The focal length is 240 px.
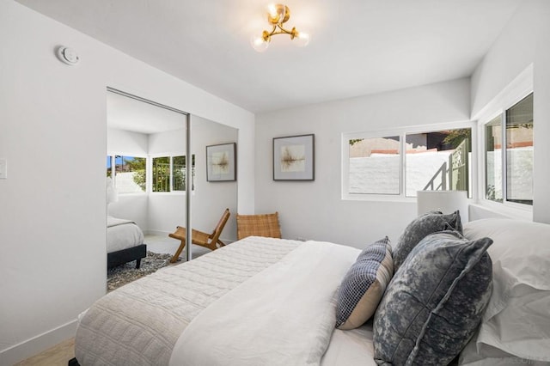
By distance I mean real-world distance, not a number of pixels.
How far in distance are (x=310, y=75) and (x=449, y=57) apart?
4.54 ft

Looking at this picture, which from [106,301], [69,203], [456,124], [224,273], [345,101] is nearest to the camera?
[106,301]

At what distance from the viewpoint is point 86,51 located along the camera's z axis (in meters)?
2.08

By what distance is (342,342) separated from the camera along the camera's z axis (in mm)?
972

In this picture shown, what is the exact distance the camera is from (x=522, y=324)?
703 millimetres

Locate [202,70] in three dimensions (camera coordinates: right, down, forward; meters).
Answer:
(-0.82, -1.27, 2.72)

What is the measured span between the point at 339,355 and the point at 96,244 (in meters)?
2.22

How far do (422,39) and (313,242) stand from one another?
2054mm

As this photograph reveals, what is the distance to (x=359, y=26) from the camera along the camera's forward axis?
1.92 meters

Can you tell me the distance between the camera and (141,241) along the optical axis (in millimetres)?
2568

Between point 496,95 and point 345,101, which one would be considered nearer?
point 496,95

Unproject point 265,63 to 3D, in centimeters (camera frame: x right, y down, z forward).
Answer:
(-10, -126, 254)

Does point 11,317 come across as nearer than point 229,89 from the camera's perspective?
Yes

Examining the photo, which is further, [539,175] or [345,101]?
[345,101]

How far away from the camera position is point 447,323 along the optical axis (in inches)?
29.7

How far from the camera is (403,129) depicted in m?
3.28

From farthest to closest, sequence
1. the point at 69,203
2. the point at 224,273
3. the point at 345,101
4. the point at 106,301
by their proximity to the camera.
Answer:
the point at 345,101 > the point at 69,203 > the point at 224,273 > the point at 106,301

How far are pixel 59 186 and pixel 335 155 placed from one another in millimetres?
3165

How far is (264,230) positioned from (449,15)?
318 cm

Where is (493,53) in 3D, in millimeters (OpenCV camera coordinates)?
(1943, -1149, 2135)

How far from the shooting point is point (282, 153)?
402 centimetres

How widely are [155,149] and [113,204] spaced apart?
757 mm

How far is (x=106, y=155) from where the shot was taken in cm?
223
